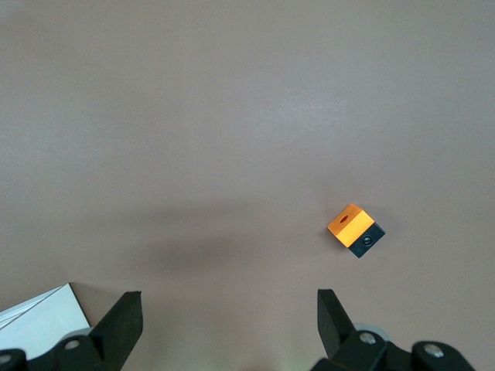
Planning a pinch grasp: is the block narrower than the 20 cm finger gap? True or false?
=> true
